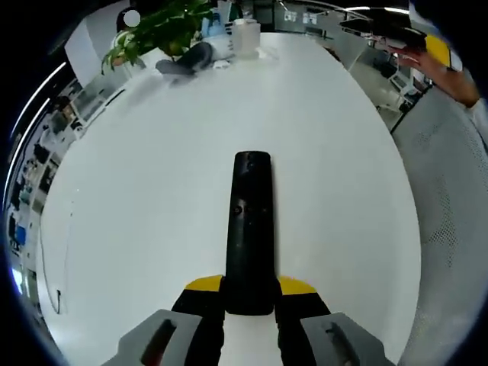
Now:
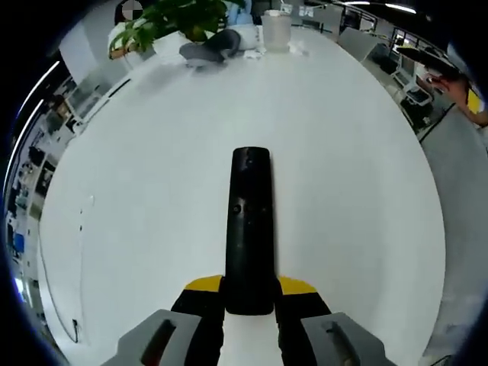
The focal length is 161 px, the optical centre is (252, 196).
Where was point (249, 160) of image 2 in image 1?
moved
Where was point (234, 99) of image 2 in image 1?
[188, 108]
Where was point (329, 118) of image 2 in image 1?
[266, 115]
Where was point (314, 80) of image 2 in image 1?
[270, 82]
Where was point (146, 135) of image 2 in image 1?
[123, 141]
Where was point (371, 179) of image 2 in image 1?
[296, 171]
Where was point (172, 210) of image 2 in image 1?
[125, 197]
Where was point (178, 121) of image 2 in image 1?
[145, 130]
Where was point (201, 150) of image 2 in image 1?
[152, 153]
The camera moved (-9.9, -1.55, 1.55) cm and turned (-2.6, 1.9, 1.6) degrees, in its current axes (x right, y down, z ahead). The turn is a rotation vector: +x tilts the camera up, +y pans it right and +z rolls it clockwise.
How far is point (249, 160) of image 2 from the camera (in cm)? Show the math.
In image 1: it moved, so can't triangulate
Estimated depth ≈ 14.9 cm
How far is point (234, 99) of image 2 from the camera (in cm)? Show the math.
In image 1: (188, 108)
Lens distortion: too large to triangulate
Estimated depth ≈ 21.5 cm
